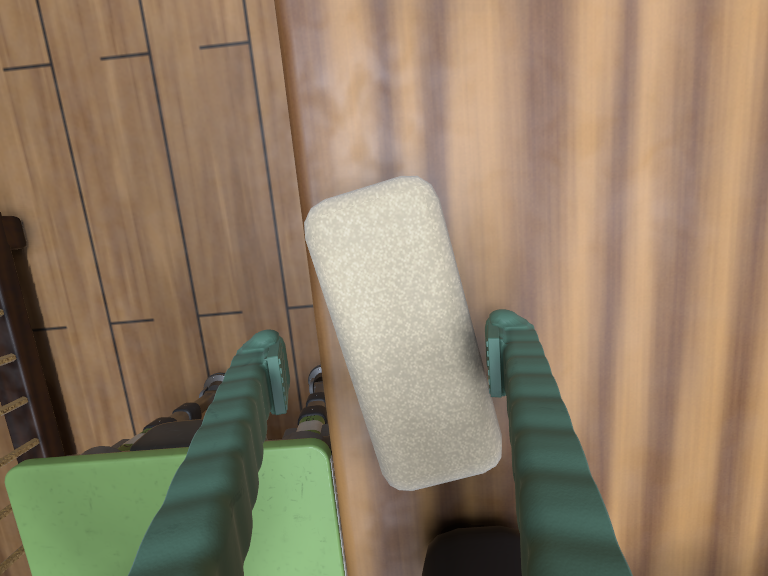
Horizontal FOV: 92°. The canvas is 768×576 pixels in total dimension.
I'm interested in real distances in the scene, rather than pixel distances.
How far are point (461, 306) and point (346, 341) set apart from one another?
0.236 feet

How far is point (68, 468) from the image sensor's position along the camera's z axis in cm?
58.2

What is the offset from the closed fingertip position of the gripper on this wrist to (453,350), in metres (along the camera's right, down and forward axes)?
(0.040, -0.002, -0.009)

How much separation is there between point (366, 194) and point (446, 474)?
180mm

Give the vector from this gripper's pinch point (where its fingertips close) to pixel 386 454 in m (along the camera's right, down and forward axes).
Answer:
(0.000, 0.066, 0.005)

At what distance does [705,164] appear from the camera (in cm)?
23.7

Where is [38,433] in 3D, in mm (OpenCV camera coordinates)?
(-950, 400, 1026)

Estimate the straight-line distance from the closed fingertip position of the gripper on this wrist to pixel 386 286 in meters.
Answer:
0.04

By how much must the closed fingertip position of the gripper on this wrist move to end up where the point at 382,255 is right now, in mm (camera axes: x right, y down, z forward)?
(-2, -58, -19)

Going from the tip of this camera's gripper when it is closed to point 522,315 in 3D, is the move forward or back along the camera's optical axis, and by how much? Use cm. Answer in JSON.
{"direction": "forward", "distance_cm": 2.6}

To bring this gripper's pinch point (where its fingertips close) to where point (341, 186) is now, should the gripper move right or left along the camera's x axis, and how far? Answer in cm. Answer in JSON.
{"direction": "left", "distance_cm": 2.9}

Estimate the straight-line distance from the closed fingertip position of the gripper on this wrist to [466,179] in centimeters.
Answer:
12.2

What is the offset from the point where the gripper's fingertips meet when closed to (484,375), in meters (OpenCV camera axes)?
(0.063, 0.016, 0.006)

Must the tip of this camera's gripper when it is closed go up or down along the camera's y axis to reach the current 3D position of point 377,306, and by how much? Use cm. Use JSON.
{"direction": "up", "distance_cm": 2.9}

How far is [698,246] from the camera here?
0.808 ft

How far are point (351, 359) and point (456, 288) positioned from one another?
76 mm

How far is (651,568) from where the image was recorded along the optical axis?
289mm

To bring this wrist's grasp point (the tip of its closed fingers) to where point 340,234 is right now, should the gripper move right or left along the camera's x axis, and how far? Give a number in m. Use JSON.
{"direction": "left", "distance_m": 0.026}

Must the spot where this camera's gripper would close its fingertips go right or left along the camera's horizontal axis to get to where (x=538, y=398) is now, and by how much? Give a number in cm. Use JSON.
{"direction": "right", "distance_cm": 5.2}

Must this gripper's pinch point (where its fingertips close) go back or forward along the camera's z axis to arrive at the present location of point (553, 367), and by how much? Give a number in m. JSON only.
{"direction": "forward", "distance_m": 0.032}
